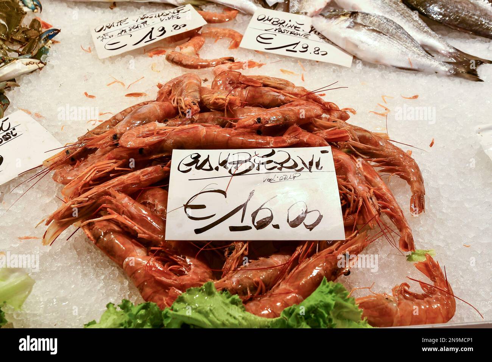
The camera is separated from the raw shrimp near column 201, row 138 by 44 centimetres.
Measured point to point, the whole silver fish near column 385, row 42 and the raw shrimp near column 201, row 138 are 32 centimetres apart.
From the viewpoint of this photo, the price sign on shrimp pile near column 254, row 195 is 41 centimetres away.
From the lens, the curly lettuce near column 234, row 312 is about 35 centimetres away.
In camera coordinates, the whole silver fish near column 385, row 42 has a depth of 62 centimetres.
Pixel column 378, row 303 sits 38 centimetres from the camera.
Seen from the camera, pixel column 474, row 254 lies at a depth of 44 centimetres.
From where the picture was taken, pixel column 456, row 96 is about 59 centimetres away.
